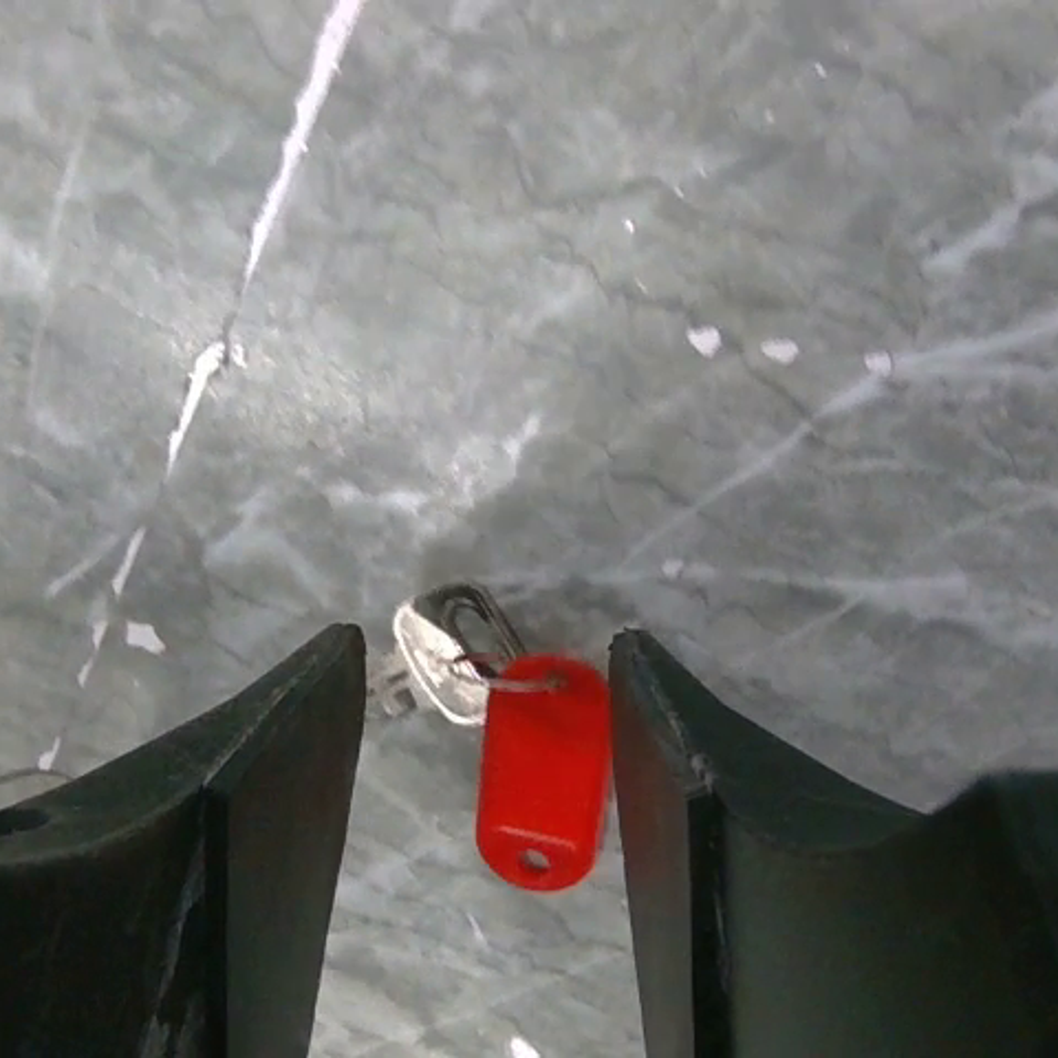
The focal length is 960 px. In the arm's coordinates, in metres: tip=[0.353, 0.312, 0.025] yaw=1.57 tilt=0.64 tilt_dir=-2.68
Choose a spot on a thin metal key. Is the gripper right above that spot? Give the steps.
Thin metal key: pixel (446, 627)
Where the gripper would land: (515, 613)
Error right in the picture: about -0.012 m
Error up in the picture: about -0.004 m
Picture right, in the arm's axes = (cos(yaw), sin(yaw)) = (cos(1.57), sin(1.57)) = (0.001, 1.000)
Picture up, in the arm's axes = (-sin(yaw), cos(yaw)) = (-1.000, 0.001)
Move = error right * picture right + error up * picture up = -0.012 * (0.001, 1.000) + (-0.004) * (-1.000, 0.001) = (0.004, -0.012) m
New position = tip + move = (0.353, 0.312) + (0.004, -0.012) = (0.357, 0.300) m
Length of the move = sqrt(0.004^2 + (-0.012)^2) = 0.013 m
Lined up (within 0.02 m)? 0.013 < 0.02, so yes
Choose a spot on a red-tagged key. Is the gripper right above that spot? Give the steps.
Red-tagged key: pixel (549, 699)
Where the gripper would land: (515, 613)
Error right in the picture: about 0.008 m
Error up in the picture: about -0.013 m
Picture right, in the arm's axes = (cos(yaw), sin(yaw)) = (cos(1.57), sin(1.57)) = (0.001, 1.000)
Picture up, in the arm's axes = (-sin(yaw), cos(yaw)) = (-1.000, 0.001)
Move = error right * picture right + error up * picture up = 0.008 * (0.001, 1.000) + (-0.013) * (-1.000, 0.001) = (0.013, 0.008) m
New position = tip + move = (0.353, 0.312) + (0.013, 0.008) = (0.366, 0.320) m
Length of the move = sqrt(0.013^2 + 0.008^2) = 0.015 m
Lined up (within 0.02 m)? 0.015 < 0.02, so yes
